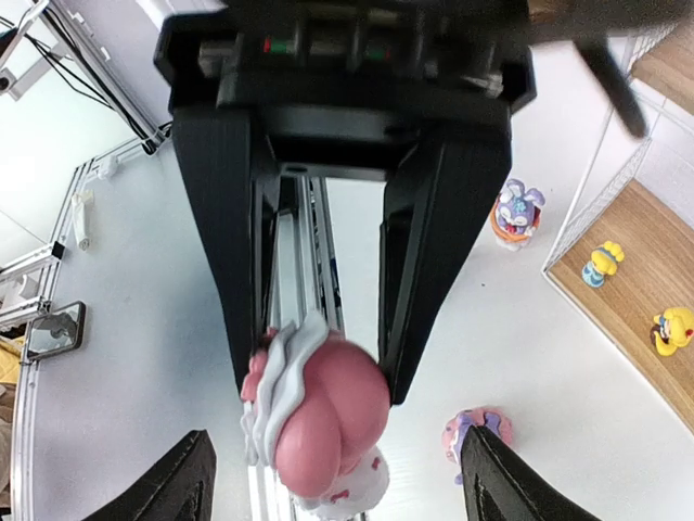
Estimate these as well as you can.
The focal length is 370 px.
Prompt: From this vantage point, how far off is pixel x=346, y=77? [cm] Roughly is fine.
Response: Estimated at 8cm.

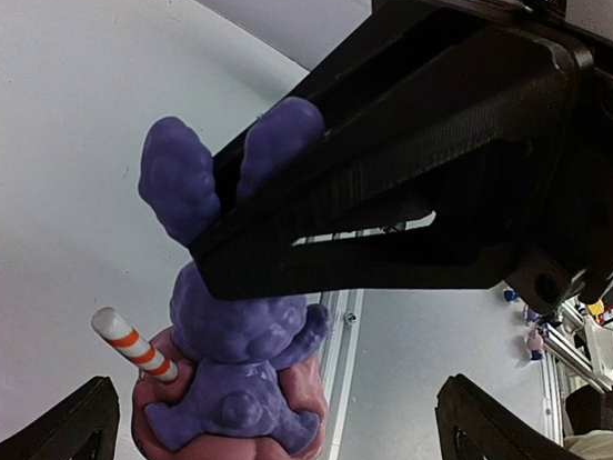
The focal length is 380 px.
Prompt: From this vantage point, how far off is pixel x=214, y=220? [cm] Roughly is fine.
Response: Estimated at 7cm.

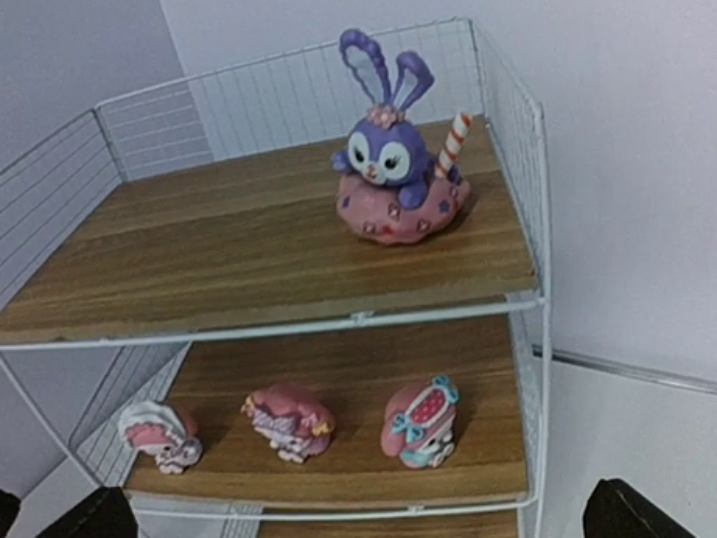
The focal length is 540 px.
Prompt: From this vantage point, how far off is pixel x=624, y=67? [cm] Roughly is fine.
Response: Estimated at 46cm.

